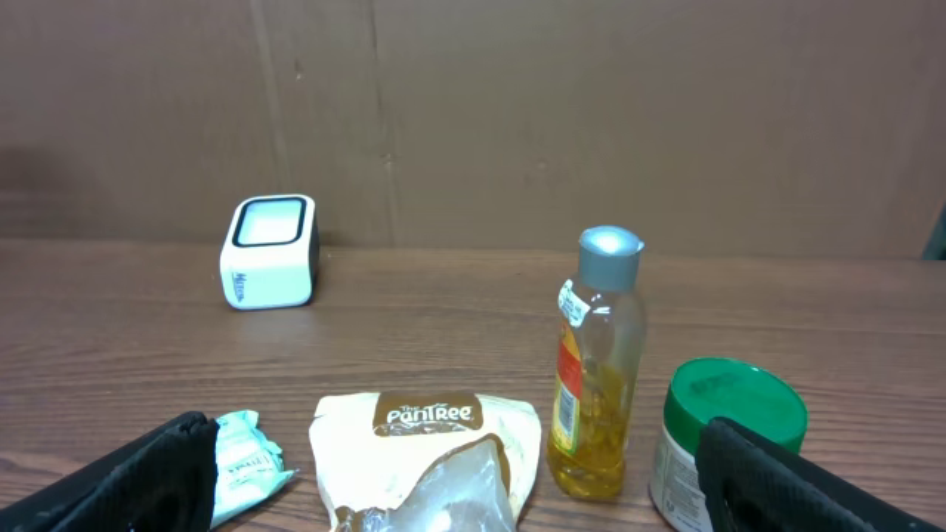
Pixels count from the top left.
| jaws-to-teal wipes packet translation (metres) | 0.133 left, 0.167 down, 0.138 forward |
| the green-lidded jar L/R of the jaws | right |
| the green-lidded jar distance from viewpoint (metres) | 0.255 |
